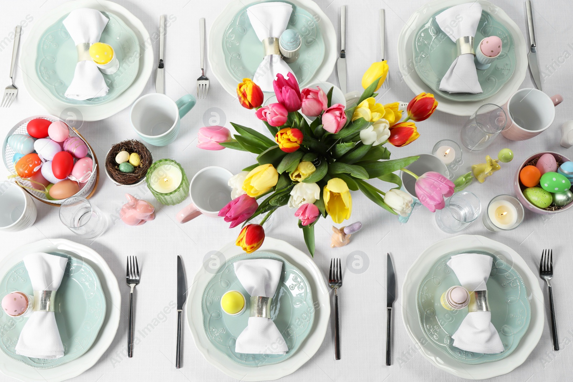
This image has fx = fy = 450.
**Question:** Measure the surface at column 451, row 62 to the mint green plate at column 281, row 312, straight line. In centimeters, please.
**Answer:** 62.5 centimetres

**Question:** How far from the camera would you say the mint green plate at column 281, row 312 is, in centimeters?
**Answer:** 86.9 centimetres

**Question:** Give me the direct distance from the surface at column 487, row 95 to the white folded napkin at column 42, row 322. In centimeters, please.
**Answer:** 97.6 centimetres

